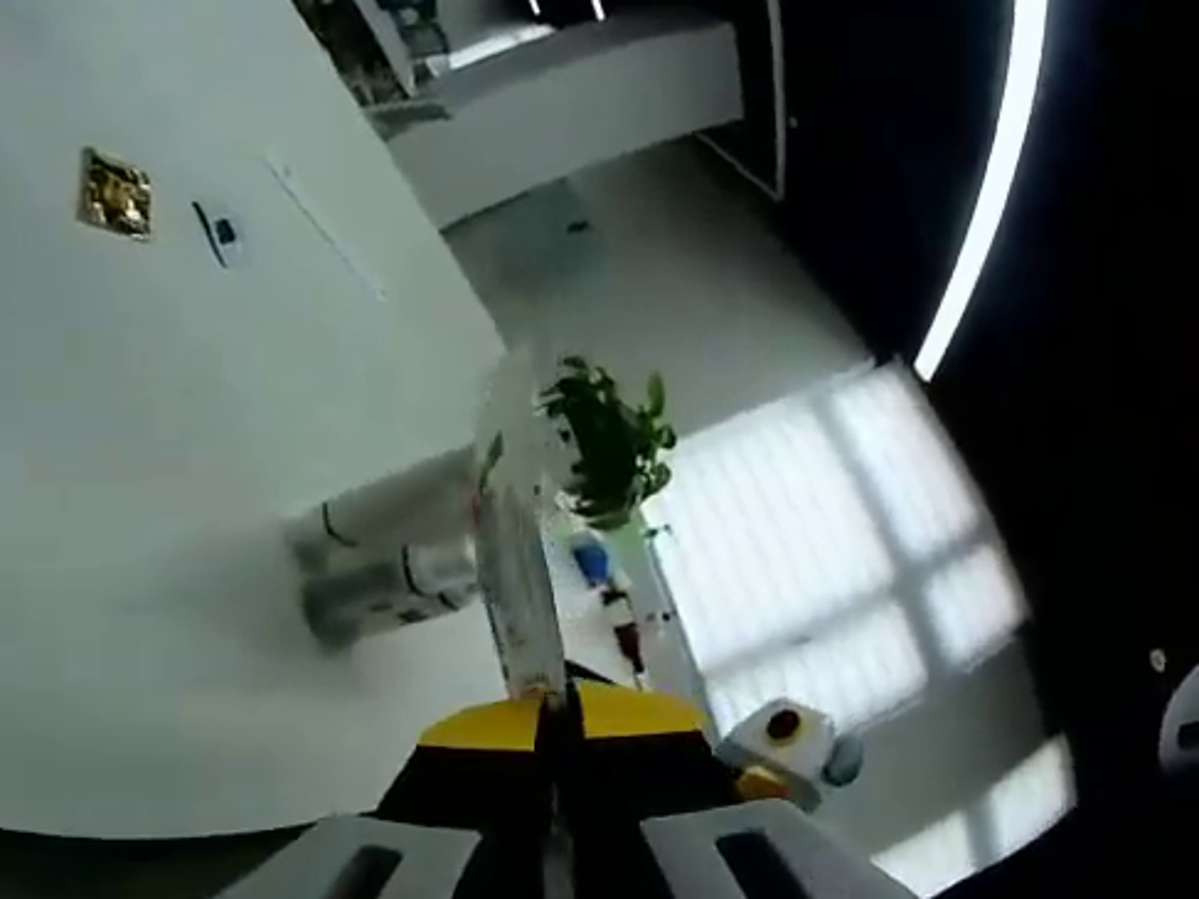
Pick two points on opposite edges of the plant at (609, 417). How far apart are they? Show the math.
Real size: about 34.3 cm
Endpoints: (592, 364), (637, 503)
Size in the image = sqrt((637 - 592)^2 + (503 - 364)^2) = 146 px
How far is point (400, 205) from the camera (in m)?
0.950
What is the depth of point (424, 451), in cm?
61.5
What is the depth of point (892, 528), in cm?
220.9
